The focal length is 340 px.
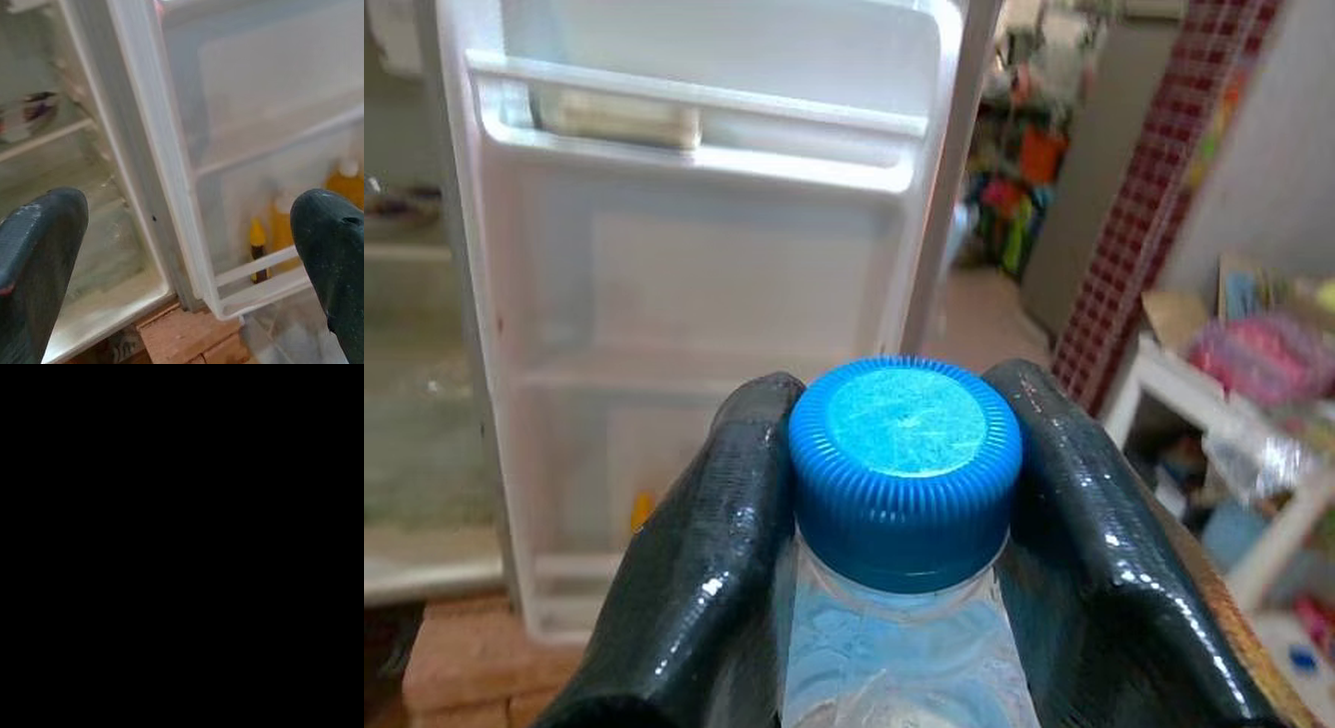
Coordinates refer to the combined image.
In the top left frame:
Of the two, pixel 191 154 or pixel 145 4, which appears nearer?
pixel 145 4

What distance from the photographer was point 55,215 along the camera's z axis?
0.077 m

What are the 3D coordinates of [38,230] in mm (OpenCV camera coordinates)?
(-30, 10, 70)

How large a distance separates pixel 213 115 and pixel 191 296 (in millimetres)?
420

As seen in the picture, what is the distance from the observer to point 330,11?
40.9 cm

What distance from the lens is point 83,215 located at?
9.7 centimetres

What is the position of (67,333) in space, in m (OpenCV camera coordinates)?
(-0.241, 0.319, 0.704)

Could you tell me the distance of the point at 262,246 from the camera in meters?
0.608

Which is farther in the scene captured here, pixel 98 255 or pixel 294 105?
pixel 98 255

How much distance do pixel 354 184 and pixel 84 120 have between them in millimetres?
460

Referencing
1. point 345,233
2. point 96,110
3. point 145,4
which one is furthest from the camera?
point 96,110

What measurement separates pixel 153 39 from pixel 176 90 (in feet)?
0.255

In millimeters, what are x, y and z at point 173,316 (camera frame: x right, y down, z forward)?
(-19, 297, 746)

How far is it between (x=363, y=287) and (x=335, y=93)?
47.1 cm

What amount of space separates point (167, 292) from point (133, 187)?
26.9 centimetres

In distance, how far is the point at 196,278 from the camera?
0.556 m

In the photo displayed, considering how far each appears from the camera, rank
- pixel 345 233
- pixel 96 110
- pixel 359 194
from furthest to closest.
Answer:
1. pixel 359 194
2. pixel 96 110
3. pixel 345 233

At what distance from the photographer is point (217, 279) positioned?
59.5cm

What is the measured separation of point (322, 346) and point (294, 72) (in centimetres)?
68.8

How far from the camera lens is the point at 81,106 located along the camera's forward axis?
1.748ft

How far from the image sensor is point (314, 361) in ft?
2.635

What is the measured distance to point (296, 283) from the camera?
2.100 feet

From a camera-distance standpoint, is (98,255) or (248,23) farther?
(98,255)
